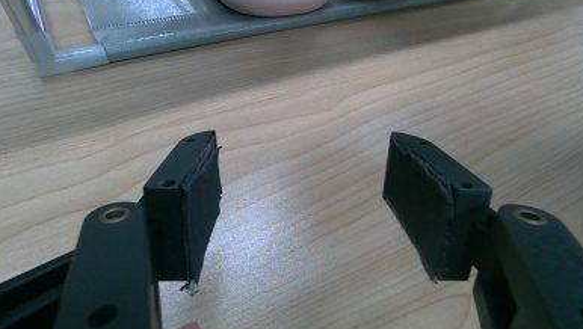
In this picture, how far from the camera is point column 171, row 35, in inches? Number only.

7.9

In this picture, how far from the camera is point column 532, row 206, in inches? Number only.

7.8

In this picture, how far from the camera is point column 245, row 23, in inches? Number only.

8.7

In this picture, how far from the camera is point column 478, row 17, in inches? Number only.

12.1

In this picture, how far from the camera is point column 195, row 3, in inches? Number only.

8.9

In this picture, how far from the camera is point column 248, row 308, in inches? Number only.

5.3

